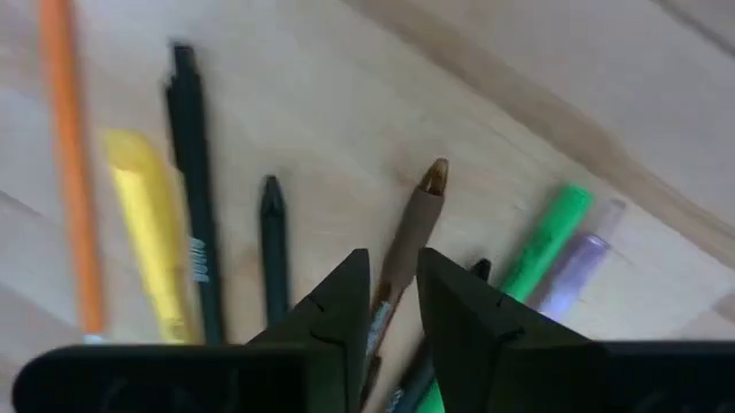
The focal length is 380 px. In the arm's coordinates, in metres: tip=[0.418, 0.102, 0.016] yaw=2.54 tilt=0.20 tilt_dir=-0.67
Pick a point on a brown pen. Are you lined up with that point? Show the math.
Brown pen: at (409, 239)
Where the gripper would land: (406, 239)
Gap right in the image ≈ 0.000 m
Gap up in the image ≈ 0.000 m
Image right, in the arm's axes = (cos(yaw), sin(yaw)) = (cos(2.54), sin(2.54)) = (-0.824, 0.566)
Image up, in the arm's axes = (-sin(yaw), cos(yaw)) = (-0.566, -0.824)
Move = gap right × image right + gap up × image up = 0.000 × (-0.824, 0.566) + 0.000 × (-0.566, -0.824) = (0.000, 0.000) m
Target = tip + move = (0.418, 0.102) + (0.000, 0.000) = (0.418, 0.102) m
Length of the move = √(0.000² + 0.000²) = 0.000 m
Lined up (within 0.02 m)? 0.000 < 0.02, so yes
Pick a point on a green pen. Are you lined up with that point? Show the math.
Green pen: at (546, 249)
Where the gripper would land: (406, 239)
Gap right in the image ≈ 0.044 m
Gap up in the image ≈ 0.001 m
Image right, in the arm's axes = (cos(yaw), sin(yaw)) = (cos(2.54), sin(2.54)) = (-0.824, 0.566)
Image up, in the arm's axes = (-sin(yaw), cos(yaw)) = (-0.566, -0.824)
Move = gap right × image right + gap up × image up = 0.044 × (-0.824, 0.566) + 0.001 × (-0.566, -0.824) = (-0.037, 0.024) m
Target = tip + move = (0.418, 0.102) + (-0.037, 0.024) = (0.381, 0.126) m
Length of the move = √((-0.037)² + 0.024²) = 0.044 m
Lined up (within 0.02 m)? 0.044 ≥ 0.02, so no
